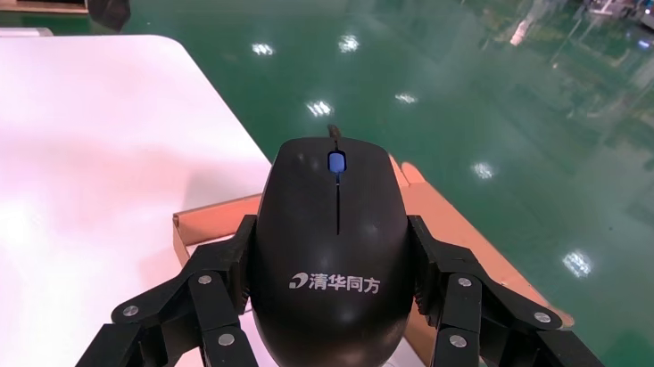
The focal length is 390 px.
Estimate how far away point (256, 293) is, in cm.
13.5
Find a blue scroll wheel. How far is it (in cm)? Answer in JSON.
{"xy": [335, 160], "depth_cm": 14.4}
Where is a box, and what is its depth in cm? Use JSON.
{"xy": [202, 224], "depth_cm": 38.5}
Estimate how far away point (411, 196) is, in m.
0.52
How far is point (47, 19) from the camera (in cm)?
222.8
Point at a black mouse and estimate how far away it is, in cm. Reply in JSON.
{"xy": [331, 275], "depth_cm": 12.2}
